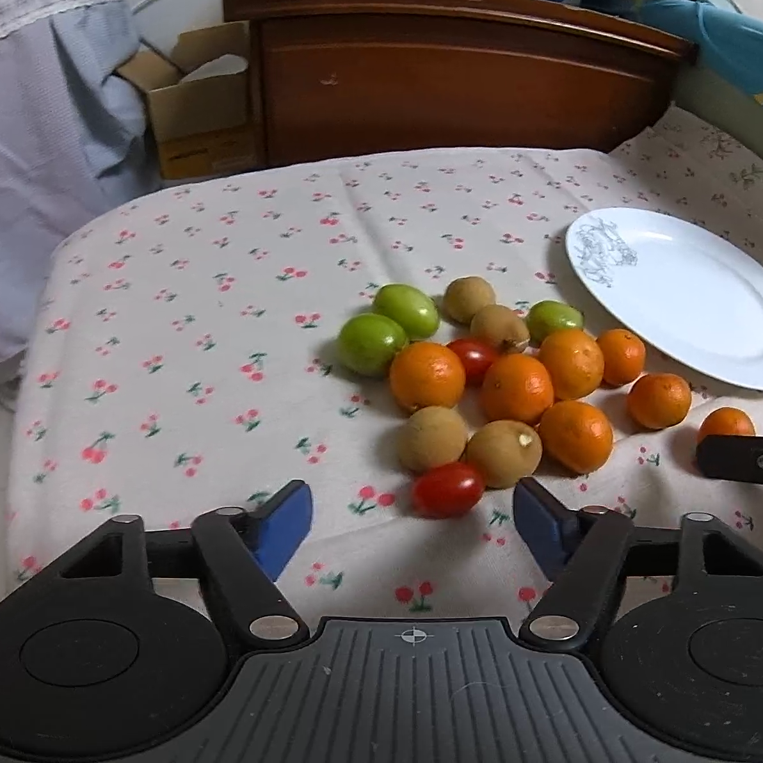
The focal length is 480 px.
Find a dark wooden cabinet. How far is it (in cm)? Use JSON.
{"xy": [447, 72], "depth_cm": 39.3}
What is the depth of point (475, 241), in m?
0.318
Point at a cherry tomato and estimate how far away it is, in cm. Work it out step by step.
Location: (447, 489)
Endpoints: (412, 494), (484, 486)
Apparent span = √((484 − 412)² + (494 − 486)²) = 72 px
Real span ≈ 2.8 cm
Depth = focal length × real span / apparent span = 480 × 2.8 / 72 = 18.7 cm
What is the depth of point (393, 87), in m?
0.396
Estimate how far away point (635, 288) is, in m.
0.292
